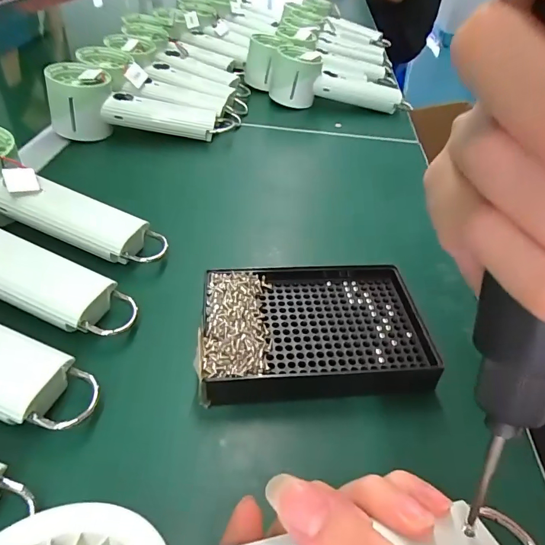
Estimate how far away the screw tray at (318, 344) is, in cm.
26.8
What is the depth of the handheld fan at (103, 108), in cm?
46.7
